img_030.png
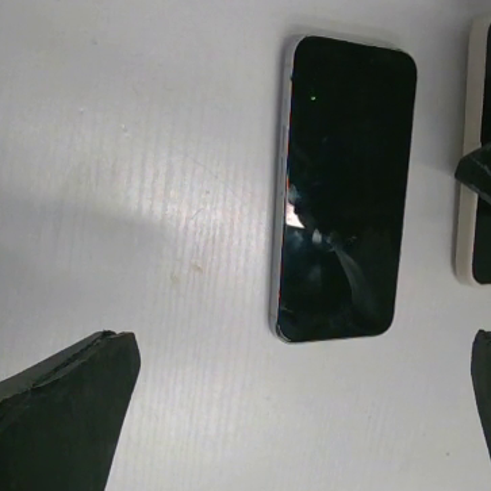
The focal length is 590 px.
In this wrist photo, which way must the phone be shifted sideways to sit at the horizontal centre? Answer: left
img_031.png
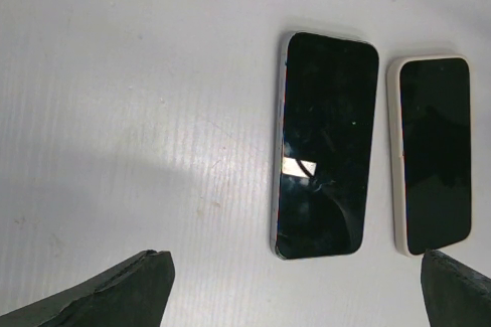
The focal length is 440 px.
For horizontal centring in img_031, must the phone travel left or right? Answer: left
